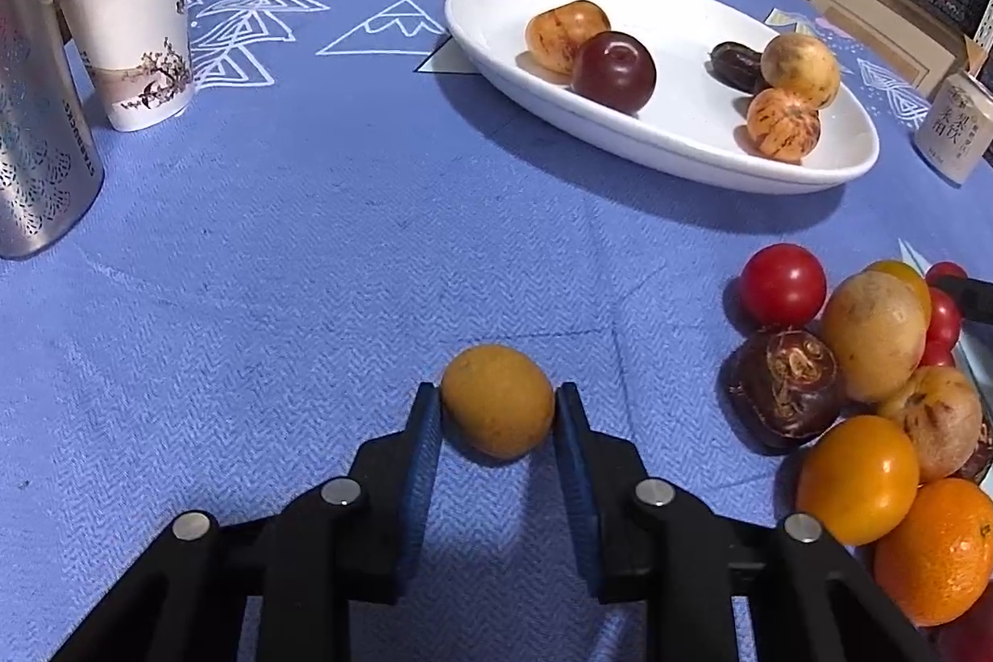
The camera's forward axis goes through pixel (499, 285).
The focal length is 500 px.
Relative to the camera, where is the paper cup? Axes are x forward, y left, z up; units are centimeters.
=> (16.4, 16.7, 10.7)
